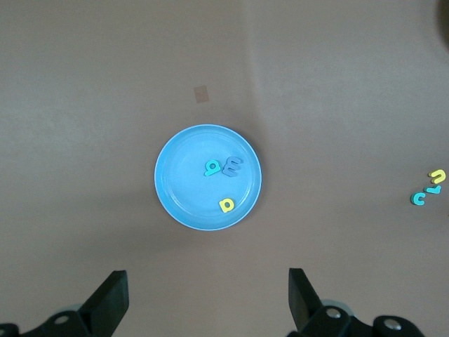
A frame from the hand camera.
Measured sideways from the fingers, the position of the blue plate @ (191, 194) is 6 cm left.
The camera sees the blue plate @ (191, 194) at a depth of 53 cm.
